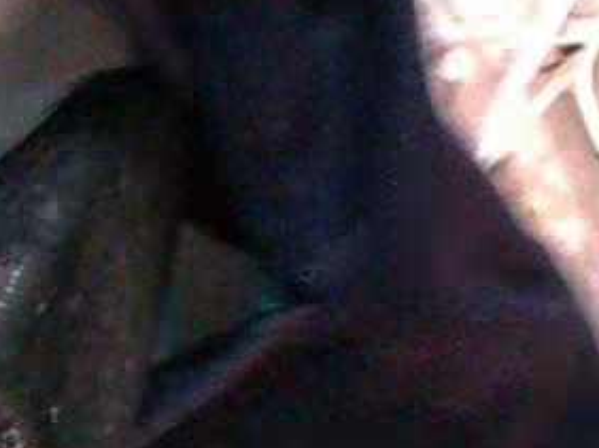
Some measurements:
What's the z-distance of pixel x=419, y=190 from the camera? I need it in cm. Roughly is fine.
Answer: 9 centimeters
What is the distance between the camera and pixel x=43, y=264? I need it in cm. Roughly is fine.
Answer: 7 centimeters
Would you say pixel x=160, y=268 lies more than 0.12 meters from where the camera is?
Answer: Nope
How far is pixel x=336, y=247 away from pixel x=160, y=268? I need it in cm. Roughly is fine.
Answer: 2 centimeters
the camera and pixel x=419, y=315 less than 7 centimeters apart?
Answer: Nope
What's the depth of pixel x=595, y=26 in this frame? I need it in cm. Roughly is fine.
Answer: 84 centimeters
